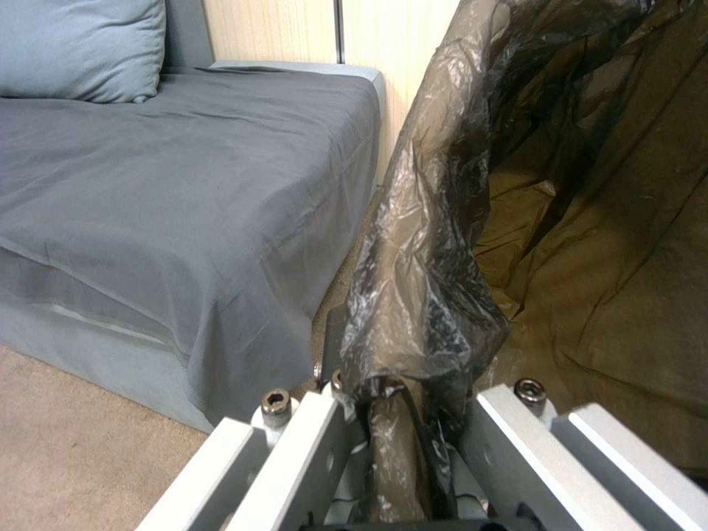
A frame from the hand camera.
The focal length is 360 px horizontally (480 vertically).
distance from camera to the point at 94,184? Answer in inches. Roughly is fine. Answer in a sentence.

The range from the camera to the point at 94,184 is 21 inches.

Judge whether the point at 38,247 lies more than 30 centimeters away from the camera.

Yes.

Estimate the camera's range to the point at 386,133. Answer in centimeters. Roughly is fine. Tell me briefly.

The point at 386,133 is at a depth of 105 centimeters.

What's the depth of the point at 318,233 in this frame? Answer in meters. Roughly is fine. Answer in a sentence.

The point at 318,233 lies at roughly 0.59 meters from the camera.

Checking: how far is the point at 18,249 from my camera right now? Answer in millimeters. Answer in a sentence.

The point at 18,249 has a depth from the camera of 468 millimeters.

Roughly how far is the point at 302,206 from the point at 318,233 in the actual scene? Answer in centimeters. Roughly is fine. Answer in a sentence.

Going straight from the point at 302,206 to the point at 318,233 covers 6 centimeters.

